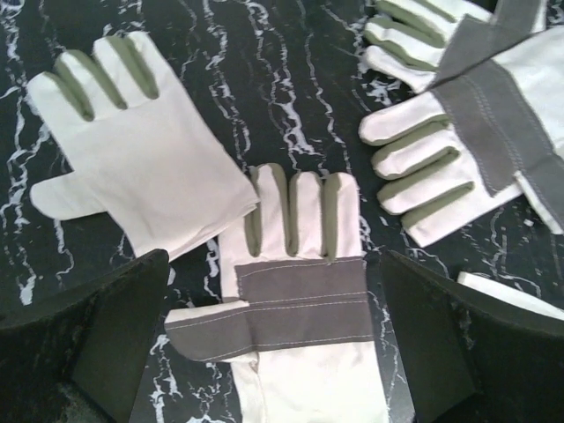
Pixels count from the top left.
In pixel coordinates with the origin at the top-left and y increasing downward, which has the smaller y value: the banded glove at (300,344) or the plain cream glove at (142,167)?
the plain cream glove
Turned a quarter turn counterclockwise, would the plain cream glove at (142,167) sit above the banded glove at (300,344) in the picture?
no
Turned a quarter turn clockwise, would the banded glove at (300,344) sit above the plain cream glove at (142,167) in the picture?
no
